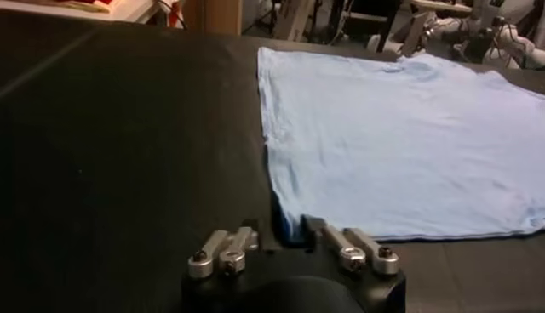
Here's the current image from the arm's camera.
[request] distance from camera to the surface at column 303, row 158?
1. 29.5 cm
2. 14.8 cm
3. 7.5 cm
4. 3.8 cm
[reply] 1. 29.5 cm
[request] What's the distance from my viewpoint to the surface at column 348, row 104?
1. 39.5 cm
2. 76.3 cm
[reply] 1. 39.5 cm
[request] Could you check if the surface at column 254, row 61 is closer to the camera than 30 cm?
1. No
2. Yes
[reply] 1. No
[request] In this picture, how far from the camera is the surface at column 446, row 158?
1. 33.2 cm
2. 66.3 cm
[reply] 1. 33.2 cm
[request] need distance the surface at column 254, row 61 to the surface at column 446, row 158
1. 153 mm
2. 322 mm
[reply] 2. 322 mm
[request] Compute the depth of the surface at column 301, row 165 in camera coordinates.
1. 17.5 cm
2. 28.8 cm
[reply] 2. 28.8 cm
